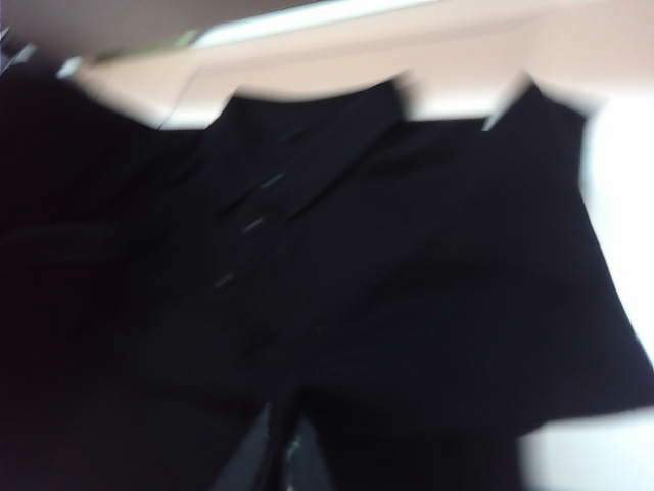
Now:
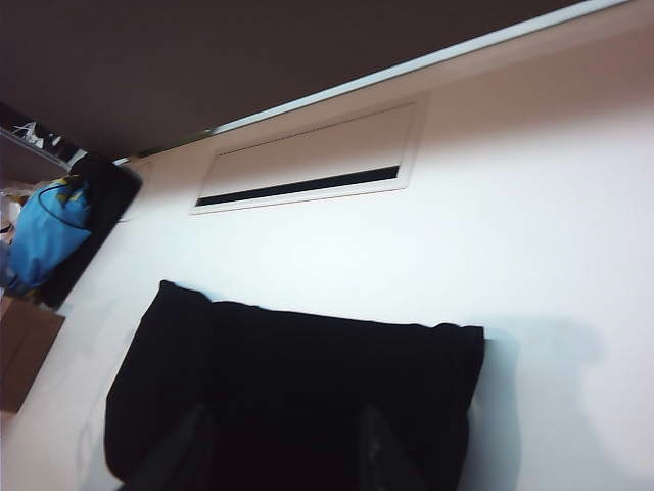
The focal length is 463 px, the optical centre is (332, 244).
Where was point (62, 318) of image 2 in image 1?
out of view
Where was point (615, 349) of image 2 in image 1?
out of view
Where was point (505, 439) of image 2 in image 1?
out of view
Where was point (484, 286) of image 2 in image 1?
out of view
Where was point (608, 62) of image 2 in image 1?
out of view
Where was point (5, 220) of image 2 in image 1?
out of view
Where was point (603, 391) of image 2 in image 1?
out of view
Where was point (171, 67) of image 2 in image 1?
out of view
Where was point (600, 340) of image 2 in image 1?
out of view
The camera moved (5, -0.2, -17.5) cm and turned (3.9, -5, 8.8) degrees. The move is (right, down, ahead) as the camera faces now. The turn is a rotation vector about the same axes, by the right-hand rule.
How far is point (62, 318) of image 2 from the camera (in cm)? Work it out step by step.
In image 1: out of view, so can't triangulate
Depth ≈ 83.1 cm
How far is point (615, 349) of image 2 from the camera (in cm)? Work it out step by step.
In image 1: out of view, so can't triangulate
Depth ≈ 27.8 cm
